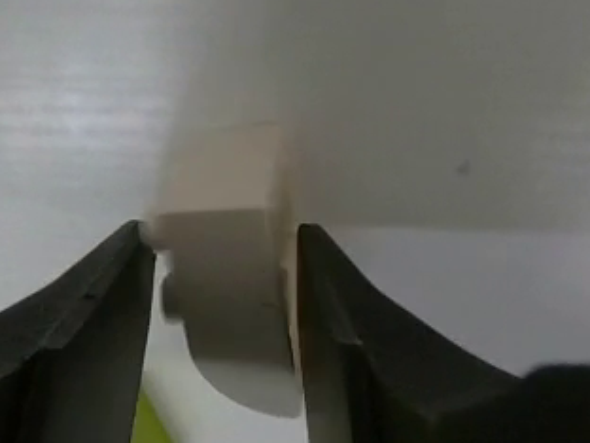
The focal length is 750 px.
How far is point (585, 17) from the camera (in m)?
0.133
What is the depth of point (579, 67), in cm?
13.7
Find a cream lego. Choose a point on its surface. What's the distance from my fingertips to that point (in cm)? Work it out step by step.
Where the fingertips would meet: pixel (221, 241), depth ~ 14.9 cm
Cream lego: pixel (231, 275), depth ~ 13.0 cm
Ahead = object depth - fingertip depth = 13.0 - 14.9 = -1.9 cm
Right of the fingertips ~ 0.2 cm
Down from the fingertips ~ 0.4 cm
Total distance = sqrt(ahead**2 + right**2 + down**2) = sqrt((-1.9)**2 + 0.2**2 + 0.4**2) = 2.0 cm
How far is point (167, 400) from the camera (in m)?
0.186
